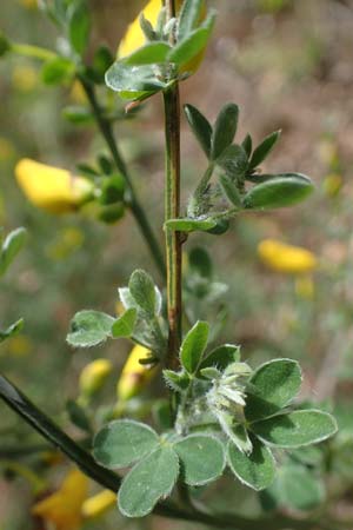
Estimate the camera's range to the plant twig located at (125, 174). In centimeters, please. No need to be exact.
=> That's 21cm.
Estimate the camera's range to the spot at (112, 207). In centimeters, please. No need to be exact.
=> That's 21cm.
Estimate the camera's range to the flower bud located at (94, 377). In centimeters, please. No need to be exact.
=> That's 23cm.
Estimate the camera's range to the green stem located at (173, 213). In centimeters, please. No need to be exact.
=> That's 16cm.
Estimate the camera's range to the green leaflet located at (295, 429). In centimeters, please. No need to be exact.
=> That's 16cm.
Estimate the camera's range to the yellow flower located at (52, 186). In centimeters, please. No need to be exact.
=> That's 22cm.
